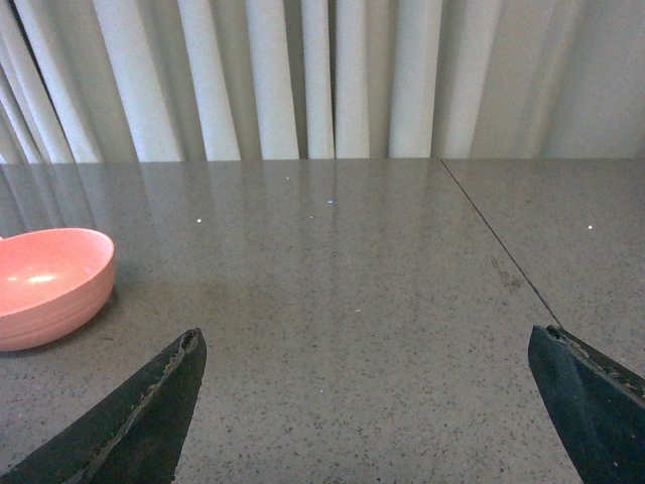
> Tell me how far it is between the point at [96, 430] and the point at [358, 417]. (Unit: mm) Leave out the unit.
220
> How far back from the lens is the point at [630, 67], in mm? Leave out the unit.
647
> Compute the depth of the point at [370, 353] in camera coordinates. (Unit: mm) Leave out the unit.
310
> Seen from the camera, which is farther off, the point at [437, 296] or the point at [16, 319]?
point at [437, 296]
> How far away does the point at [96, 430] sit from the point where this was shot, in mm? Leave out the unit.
65
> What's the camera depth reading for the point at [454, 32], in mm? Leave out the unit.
626
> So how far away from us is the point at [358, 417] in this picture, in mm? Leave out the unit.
261
